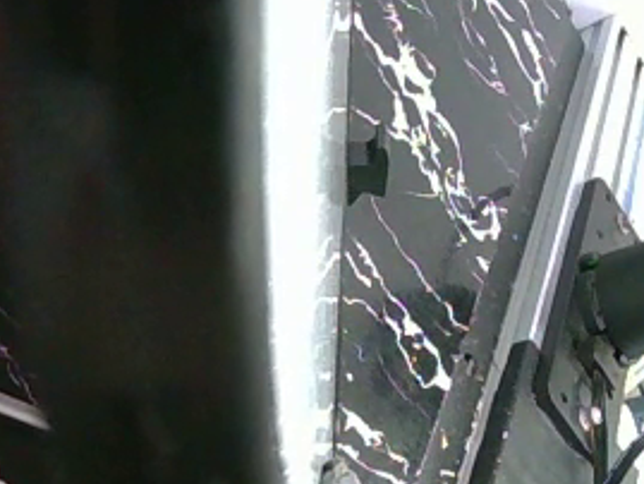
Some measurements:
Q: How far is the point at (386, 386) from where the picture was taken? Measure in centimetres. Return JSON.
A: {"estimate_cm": 38.3}
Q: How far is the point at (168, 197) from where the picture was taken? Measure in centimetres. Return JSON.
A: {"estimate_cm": 4.4}
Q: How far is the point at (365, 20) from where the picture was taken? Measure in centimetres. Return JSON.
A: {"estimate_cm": 47.0}
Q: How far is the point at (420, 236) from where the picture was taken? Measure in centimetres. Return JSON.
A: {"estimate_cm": 44.4}
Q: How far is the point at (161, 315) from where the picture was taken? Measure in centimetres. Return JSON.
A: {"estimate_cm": 4.6}
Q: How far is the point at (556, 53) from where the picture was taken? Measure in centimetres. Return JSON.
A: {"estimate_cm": 65.6}
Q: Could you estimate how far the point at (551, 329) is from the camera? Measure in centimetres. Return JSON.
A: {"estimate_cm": 50.0}
